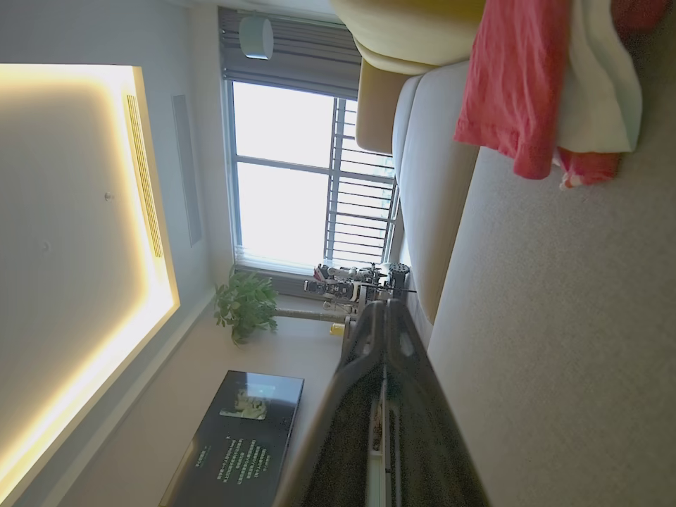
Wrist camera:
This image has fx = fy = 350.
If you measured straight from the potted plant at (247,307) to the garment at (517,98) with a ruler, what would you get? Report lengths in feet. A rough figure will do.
~12 ft
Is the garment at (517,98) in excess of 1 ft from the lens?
No
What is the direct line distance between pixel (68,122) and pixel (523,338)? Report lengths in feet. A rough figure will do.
~10 ft
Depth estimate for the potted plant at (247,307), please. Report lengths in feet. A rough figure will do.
~12 ft
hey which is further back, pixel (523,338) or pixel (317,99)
Pixel (317,99)
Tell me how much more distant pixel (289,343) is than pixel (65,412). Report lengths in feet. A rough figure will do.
~4 ft
